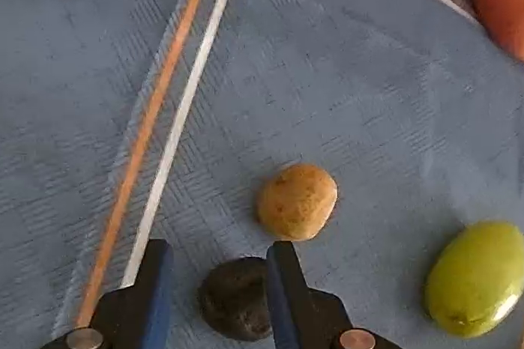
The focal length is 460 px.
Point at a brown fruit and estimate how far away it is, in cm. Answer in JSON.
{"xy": [296, 201], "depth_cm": 13.8}
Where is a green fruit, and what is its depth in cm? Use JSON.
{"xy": [475, 285], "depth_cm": 13.8}
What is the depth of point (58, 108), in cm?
14.1
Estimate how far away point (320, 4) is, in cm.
18.3
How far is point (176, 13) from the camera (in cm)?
16.2
